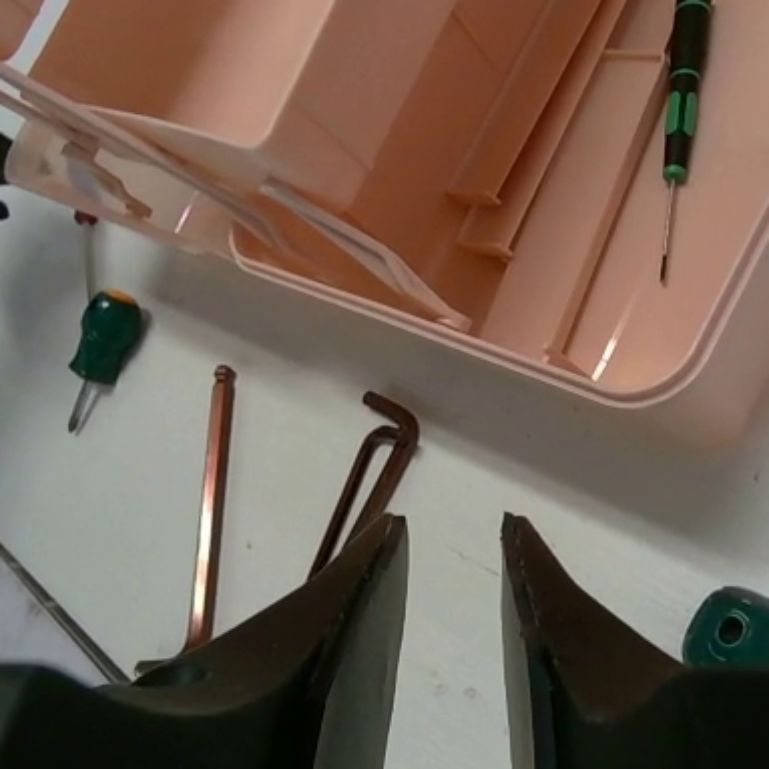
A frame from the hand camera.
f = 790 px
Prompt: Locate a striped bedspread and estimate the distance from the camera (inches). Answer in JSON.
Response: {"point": null, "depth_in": null}

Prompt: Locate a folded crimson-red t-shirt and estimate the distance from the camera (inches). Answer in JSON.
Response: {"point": null, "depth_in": null}

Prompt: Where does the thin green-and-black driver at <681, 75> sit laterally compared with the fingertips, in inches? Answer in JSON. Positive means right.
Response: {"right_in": 3.6}

